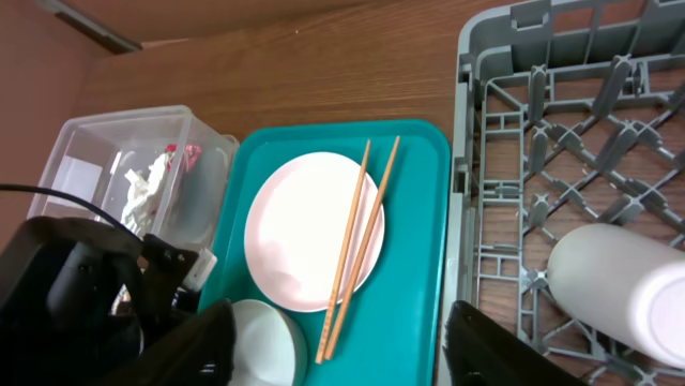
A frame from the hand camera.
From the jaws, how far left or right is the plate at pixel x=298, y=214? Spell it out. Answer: Left five centimetres.
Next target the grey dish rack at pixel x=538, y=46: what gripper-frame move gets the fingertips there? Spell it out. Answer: Right eighteen centimetres / up six centimetres / forward twenty-seven centimetres.
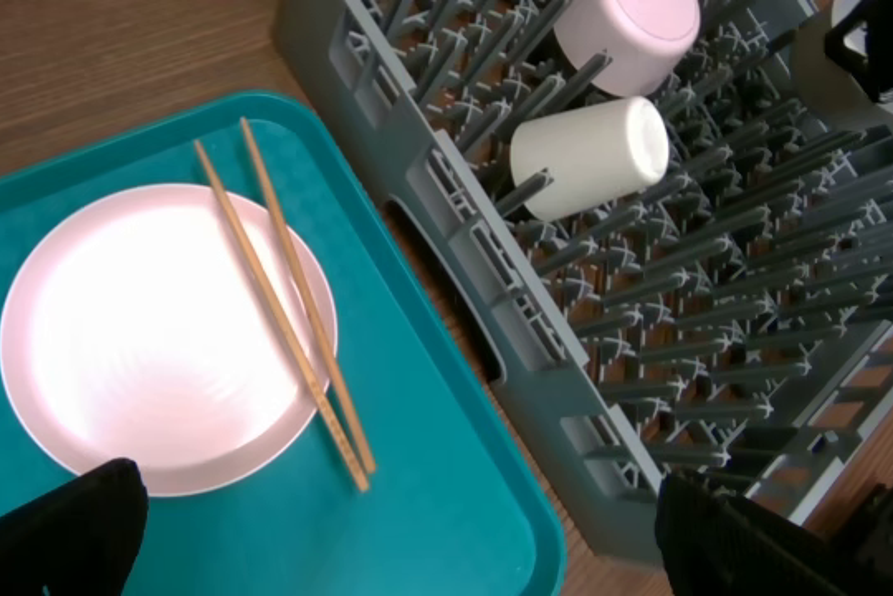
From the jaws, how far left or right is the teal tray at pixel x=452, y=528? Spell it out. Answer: Right three centimetres.
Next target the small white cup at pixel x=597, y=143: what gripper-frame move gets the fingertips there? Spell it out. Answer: Right twelve centimetres / up one centimetre / forward twenty-eight centimetres.
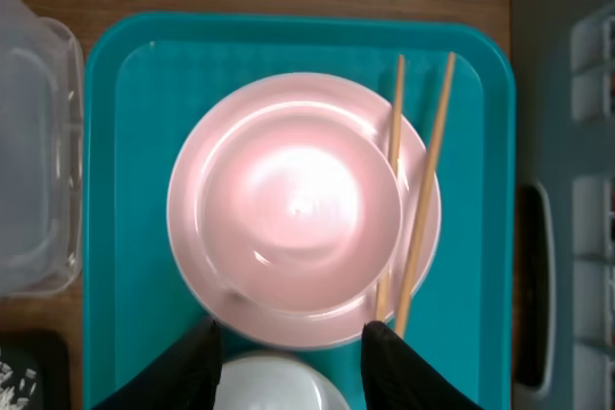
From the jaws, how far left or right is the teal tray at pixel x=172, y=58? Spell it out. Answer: Left nine centimetres.
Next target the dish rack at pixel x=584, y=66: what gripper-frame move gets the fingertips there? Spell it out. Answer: Right eighteen centimetres / up five centimetres / forward seventeen centimetres.
